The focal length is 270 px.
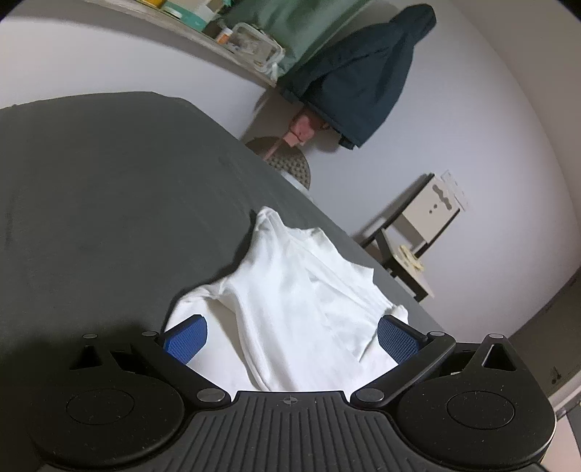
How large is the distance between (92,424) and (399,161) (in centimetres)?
180.6

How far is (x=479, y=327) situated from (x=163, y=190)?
276.2cm

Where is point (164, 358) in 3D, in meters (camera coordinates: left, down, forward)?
(0.041, 0.034, 0.078)

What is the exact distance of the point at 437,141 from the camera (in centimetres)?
144.6

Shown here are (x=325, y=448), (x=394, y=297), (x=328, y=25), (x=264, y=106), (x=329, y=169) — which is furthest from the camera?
(x=329, y=169)

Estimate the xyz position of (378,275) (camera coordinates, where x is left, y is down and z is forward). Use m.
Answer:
(-0.192, 0.041, 0.563)

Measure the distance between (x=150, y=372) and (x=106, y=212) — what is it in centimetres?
15.3

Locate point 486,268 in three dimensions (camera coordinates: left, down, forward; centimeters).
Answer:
(-162.6, 9.8, 180.6)

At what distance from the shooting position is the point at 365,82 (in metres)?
1.027

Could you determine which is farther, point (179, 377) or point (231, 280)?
point (231, 280)

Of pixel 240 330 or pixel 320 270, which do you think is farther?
pixel 320 270

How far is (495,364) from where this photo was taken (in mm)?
72

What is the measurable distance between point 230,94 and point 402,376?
39.03 inches

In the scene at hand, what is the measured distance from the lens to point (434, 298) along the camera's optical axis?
1959 millimetres

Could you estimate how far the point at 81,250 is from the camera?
0.137 meters

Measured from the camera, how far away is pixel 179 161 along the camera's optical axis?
0.992 feet

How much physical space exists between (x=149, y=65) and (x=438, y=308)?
7.753 feet

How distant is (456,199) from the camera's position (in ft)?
5.288

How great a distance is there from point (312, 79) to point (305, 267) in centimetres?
105.5

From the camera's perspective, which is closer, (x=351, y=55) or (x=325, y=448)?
(x=325, y=448)

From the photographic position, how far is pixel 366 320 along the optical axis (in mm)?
365

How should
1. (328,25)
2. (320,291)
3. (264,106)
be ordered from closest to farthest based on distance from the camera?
(320,291), (328,25), (264,106)

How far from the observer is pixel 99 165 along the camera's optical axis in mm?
192
